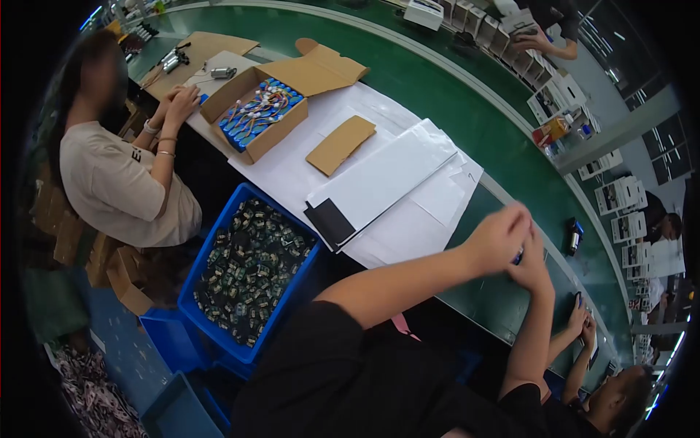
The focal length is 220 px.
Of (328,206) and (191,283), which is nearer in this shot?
(328,206)

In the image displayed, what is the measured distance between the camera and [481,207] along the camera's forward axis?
18.88 inches

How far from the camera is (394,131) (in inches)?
19.10

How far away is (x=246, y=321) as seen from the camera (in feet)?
1.651

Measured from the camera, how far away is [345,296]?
294 millimetres

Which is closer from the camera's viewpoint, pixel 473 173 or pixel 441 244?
pixel 441 244

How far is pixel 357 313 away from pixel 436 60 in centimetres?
77.7

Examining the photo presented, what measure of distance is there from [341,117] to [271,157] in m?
0.184

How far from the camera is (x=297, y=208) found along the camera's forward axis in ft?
1.382

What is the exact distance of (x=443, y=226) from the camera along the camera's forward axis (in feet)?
1.489

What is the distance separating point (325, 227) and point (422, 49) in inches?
27.07

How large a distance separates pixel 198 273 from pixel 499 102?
1.077m

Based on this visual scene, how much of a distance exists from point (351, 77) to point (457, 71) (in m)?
0.388

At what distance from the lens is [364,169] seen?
43.6 centimetres

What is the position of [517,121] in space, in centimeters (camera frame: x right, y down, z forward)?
(54.6, -37.5, 56.8)

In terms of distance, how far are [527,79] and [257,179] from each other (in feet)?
4.114

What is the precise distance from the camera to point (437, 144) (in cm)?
47.3

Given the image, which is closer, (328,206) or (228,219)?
(328,206)

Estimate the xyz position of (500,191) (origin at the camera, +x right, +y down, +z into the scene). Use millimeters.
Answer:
(363, -98, 491)

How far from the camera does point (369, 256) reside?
1.389 ft

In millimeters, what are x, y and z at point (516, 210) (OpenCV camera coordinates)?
(220, -27, 257)
